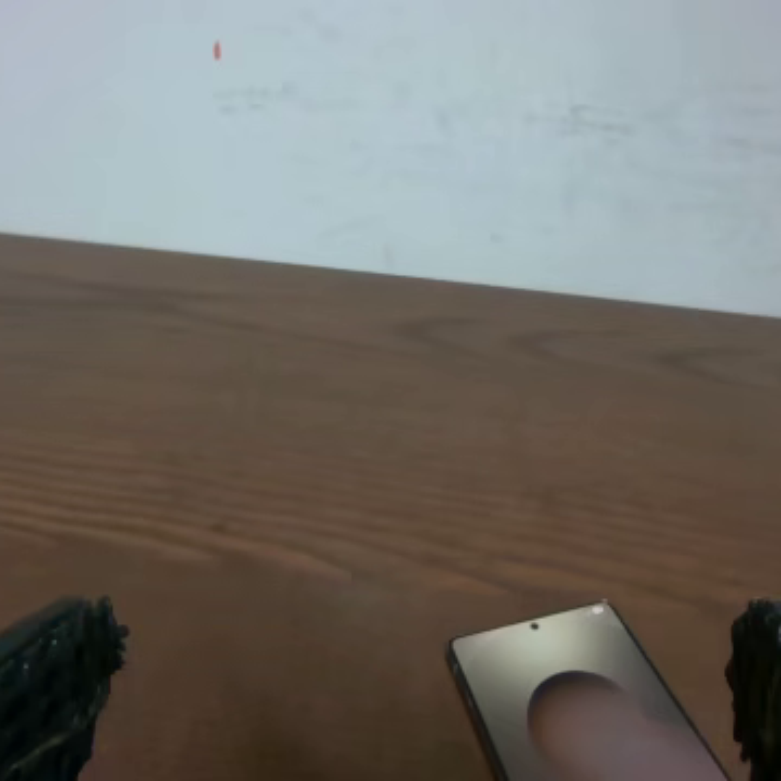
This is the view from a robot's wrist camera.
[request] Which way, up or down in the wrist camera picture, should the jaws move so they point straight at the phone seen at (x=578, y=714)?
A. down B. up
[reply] A
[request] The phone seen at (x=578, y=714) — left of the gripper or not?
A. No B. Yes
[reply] A
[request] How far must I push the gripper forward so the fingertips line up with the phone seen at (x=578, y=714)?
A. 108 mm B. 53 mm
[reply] A
